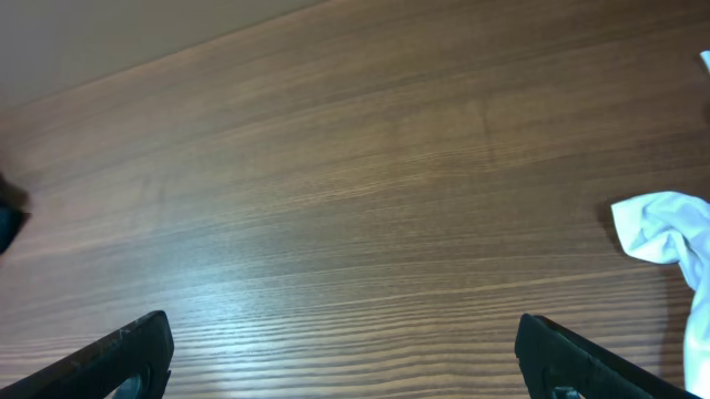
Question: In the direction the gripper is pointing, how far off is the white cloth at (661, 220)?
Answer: Roughly 196 mm.

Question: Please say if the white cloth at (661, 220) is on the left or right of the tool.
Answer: I'm going with right.

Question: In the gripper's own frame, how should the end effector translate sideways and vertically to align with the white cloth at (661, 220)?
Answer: Move the gripper 260 mm to the right and 70 mm down.

